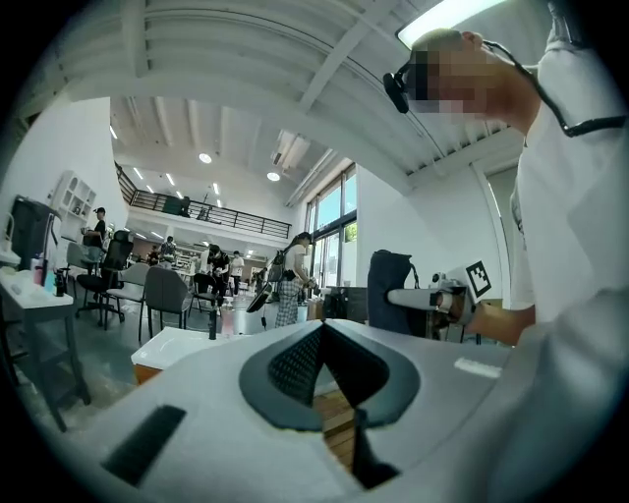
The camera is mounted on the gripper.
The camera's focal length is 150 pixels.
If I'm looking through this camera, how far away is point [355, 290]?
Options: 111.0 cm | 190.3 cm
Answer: 190.3 cm
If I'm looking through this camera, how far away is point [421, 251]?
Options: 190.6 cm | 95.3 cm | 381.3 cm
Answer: 190.6 cm
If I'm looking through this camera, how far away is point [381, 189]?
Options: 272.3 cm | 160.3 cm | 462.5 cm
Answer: 272.3 cm
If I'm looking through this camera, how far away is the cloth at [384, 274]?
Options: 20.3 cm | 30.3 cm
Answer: 20.3 cm
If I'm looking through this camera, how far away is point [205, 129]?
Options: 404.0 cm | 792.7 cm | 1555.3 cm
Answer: 404.0 cm
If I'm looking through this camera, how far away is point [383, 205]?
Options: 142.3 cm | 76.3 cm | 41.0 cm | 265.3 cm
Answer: 265.3 cm
